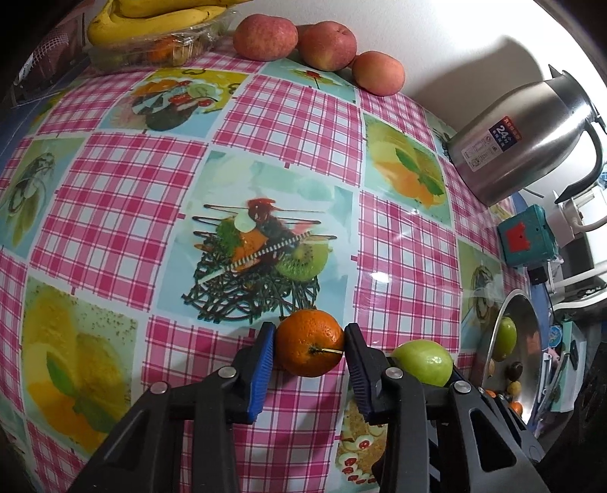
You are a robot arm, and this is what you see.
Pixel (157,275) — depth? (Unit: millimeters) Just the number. 116
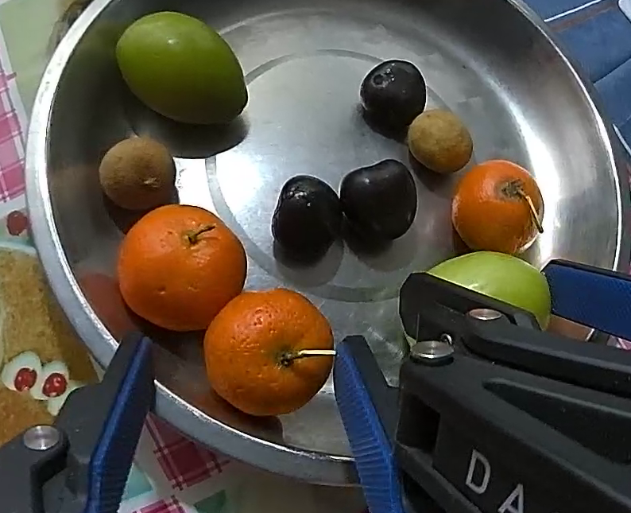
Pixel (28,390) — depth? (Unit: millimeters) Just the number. 144
